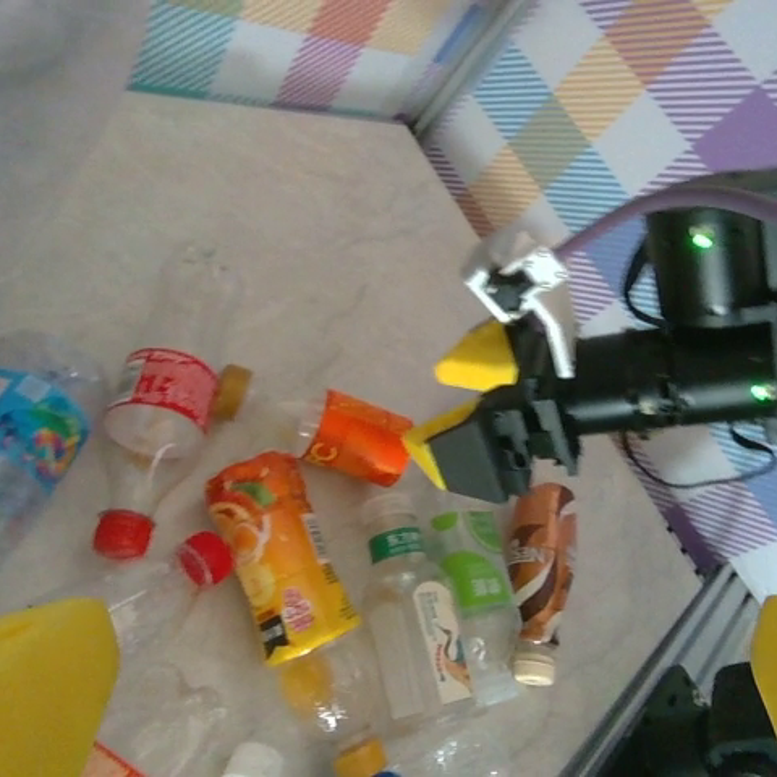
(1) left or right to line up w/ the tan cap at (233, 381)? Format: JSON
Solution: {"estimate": "left"}
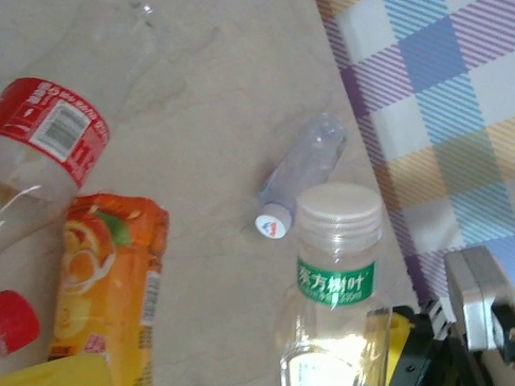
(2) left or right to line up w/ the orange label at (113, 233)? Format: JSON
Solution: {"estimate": "left"}
